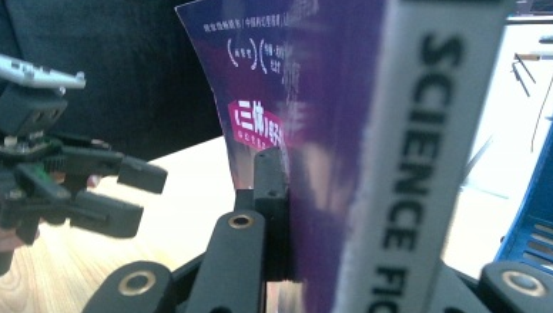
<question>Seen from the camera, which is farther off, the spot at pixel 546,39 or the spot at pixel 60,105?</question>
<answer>spot at pixel 546,39</answer>
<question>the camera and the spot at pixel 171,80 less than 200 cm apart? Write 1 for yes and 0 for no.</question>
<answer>1</answer>
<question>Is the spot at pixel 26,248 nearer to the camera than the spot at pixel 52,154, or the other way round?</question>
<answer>spot at pixel 52,154</answer>
